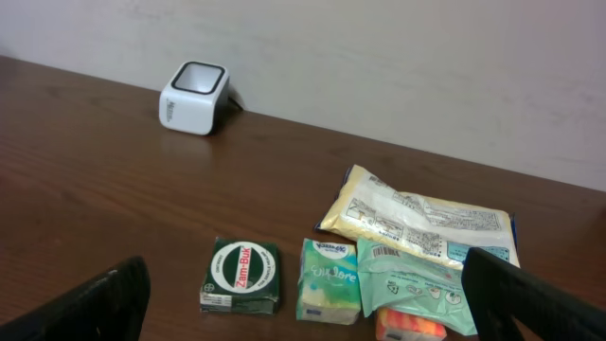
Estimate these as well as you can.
Distance of the green Zam-Buk box near (240, 276) from camera < 200 mm?
=> nope
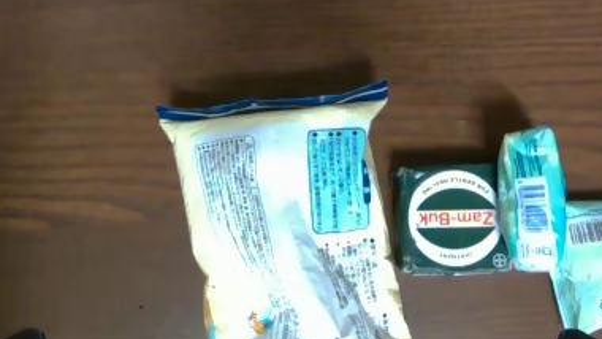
Distance of point (564, 319) from camera < 400 mm?
=> yep
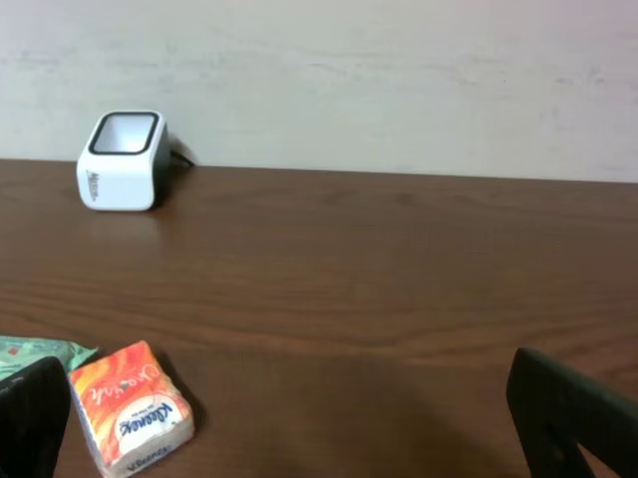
Distance of the plain off-white wall near (392, 67) from camera < 300 mm?
=> nope
